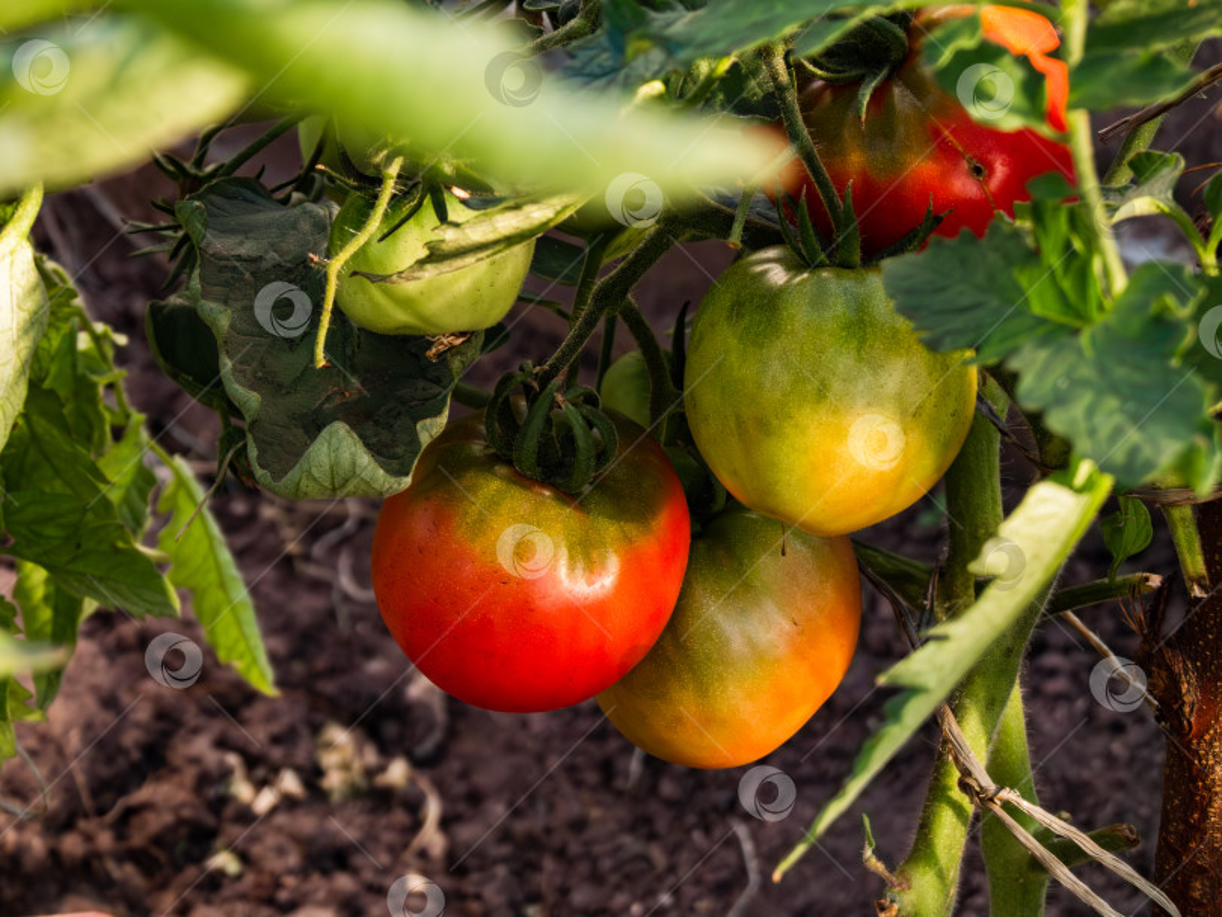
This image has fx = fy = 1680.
Planning a pinch grasp: is the ripening tomato at (x=530, y=570) narrower than the 0.1 m finger gap? Answer yes or no.
Answer: Yes
I'm curious how wide the unripe green tomato at (x=819, y=394) is. A rough figure will do.
Answer: About 0.06 m.
The tomato calyx at (x=549, y=430) and the tomato stem at (x=804, y=141): which is further from the camera?
Answer: The tomato calyx, I'd say.
I'm wondering whether the dark green leaf at (x=278, y=367) is less wide than 0.02 m. Answer yes or no.
Answer: No
